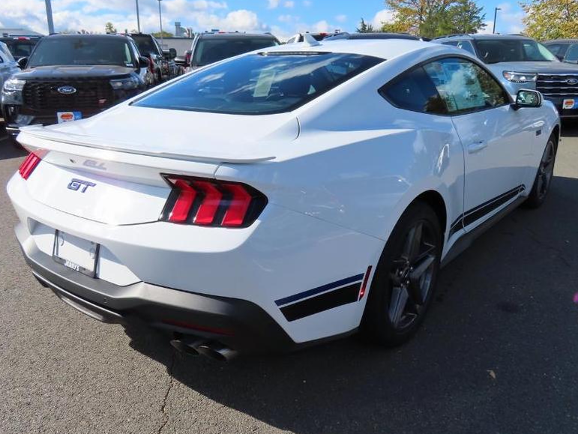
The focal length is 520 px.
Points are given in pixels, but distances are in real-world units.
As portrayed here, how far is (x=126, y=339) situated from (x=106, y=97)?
510cm

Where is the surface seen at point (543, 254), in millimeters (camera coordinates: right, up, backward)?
(2084, -308, -4251)

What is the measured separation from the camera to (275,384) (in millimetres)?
2594

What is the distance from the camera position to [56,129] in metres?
2.66

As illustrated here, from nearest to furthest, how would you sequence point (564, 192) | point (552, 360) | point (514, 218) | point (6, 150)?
point (552, 360)
point (514, 218)
point (564, 192)
point (6, 150)

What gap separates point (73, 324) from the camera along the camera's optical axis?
10.2 feet

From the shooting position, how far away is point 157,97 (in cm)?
318

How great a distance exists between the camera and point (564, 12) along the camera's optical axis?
2216 cm

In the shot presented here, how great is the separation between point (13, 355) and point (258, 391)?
136cm

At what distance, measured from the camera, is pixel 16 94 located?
7.25m

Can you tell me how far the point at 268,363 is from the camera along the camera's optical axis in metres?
2.75

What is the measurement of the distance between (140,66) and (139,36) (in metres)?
9.76

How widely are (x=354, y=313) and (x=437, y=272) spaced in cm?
97

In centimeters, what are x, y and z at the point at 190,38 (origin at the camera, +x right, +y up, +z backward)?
(-748, 1349, -3971)

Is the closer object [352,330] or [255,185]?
[255,185]

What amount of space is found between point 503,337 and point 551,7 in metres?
23.8

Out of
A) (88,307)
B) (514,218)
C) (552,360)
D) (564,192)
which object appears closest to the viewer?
(88,307)

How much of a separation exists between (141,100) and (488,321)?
8.27ft

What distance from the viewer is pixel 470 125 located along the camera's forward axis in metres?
3.35

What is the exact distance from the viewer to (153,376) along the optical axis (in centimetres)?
265

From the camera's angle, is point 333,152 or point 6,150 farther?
point 6,150

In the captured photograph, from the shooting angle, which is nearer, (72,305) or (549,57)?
(72,305)

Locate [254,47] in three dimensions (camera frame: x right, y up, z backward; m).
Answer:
(-0.64, 3.16, -9.77)
